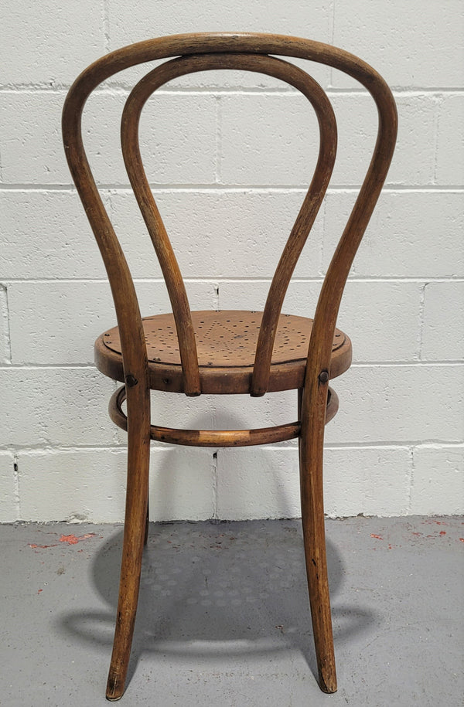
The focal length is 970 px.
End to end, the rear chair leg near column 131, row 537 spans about 1.5 feet.
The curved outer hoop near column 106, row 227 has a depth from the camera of 4.2 feet.
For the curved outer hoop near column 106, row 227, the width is 1.3 feet.
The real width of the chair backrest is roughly 1.3 feet.
